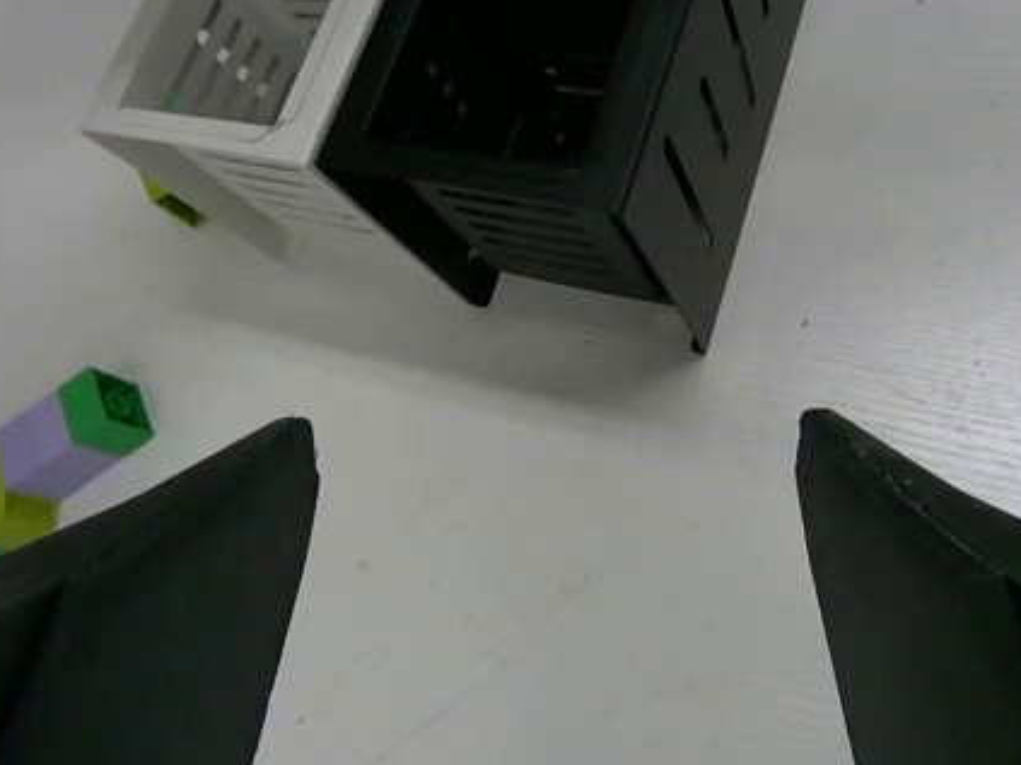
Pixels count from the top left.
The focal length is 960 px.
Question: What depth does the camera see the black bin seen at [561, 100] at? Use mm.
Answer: 389 millimetres.

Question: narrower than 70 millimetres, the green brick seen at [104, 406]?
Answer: Yep.

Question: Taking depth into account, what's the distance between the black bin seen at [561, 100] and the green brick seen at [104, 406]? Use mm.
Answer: 247 millimetres.

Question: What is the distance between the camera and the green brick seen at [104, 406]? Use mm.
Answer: 428 millimetres.

